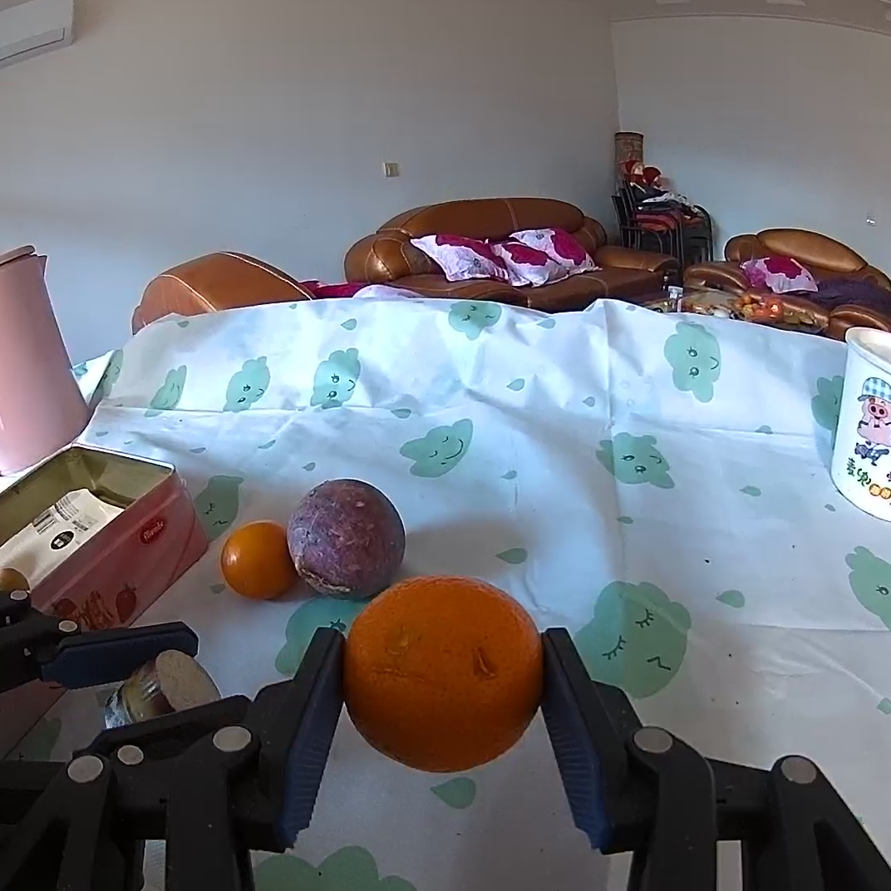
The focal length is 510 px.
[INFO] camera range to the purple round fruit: 20 cm
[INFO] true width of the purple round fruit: 5 cm
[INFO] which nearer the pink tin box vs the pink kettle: The pink tin box
